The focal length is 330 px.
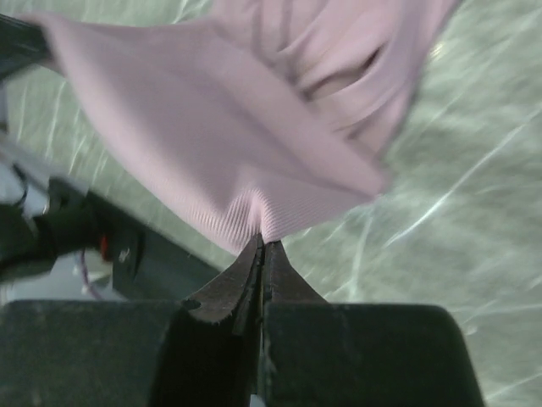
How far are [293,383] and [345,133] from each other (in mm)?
228

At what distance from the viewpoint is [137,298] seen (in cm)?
44.2

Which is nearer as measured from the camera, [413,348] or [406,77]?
[413,348]

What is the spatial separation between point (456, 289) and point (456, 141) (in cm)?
10.5

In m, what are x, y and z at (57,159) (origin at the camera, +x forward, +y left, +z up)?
(0.477, 0.320, 0.061)

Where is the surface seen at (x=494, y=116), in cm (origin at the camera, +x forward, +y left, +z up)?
(20.4, -13.4, 5.3)

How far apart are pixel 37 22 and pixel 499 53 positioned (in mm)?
265

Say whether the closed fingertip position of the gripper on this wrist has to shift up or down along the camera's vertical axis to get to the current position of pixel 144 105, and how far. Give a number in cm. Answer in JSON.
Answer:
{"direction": "up", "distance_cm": 6.7}

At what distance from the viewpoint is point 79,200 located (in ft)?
1.482

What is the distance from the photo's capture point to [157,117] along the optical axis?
0.166 meters

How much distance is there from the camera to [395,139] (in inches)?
9.31

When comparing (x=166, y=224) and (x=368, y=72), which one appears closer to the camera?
(x=368, y=72)

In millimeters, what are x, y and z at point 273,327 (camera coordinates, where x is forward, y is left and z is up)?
(32, 0, -12)

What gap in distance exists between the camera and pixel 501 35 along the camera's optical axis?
0.635 feet

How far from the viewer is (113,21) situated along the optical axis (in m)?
0.356

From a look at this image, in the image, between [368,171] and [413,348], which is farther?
[368,171]

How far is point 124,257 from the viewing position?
43.0 centimetres

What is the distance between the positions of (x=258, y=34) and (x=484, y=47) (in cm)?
15.6

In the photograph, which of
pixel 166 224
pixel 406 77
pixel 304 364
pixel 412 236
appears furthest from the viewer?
pixel 166 224

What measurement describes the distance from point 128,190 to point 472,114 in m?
0.367

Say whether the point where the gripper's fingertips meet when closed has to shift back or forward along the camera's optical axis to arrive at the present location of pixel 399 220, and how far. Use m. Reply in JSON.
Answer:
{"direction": "forward", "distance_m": 0.099}

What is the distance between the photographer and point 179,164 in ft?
0.515

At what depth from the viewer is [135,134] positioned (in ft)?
0.532

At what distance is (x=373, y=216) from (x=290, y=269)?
0.170 m

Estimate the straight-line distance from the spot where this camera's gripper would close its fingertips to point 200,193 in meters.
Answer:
0.038

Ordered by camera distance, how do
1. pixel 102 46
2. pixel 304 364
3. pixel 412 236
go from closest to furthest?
1. pixel 304 364
2. pixel 102 46
3. pixel 412 236

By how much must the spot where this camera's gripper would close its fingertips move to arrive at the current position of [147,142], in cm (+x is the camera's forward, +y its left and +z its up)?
(1.1, 5.8, 4.7)
